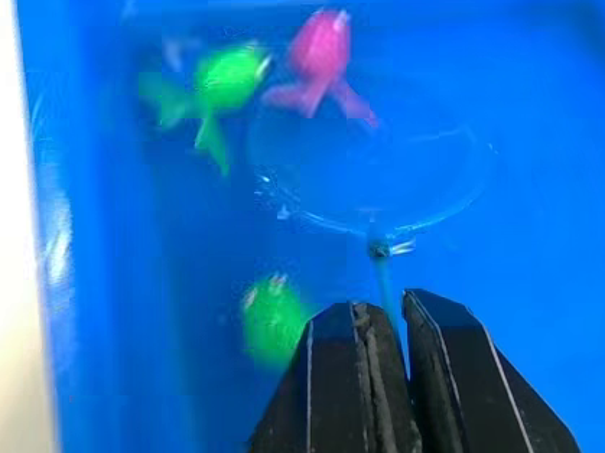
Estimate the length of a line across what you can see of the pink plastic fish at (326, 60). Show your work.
Actual size: about 2.8 cm
Opposite edges: (321, 100), (334, 11)
Size in the image = sqrt((334 - 321)^2 + (100 - 11)^2) = 90 px
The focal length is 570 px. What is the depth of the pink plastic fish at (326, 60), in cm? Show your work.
Distance from the camera = focal length * actual size / size in the image = 570 * 2.8 / 90 = 17.7 cm
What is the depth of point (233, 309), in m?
0.156
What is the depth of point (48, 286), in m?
0.093
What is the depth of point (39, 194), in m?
0.098
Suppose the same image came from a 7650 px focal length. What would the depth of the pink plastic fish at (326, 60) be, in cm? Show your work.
Distance from the camera = focal length * actual size / size in the image = 7650 * 2.8 / 90 = 238.0 cm
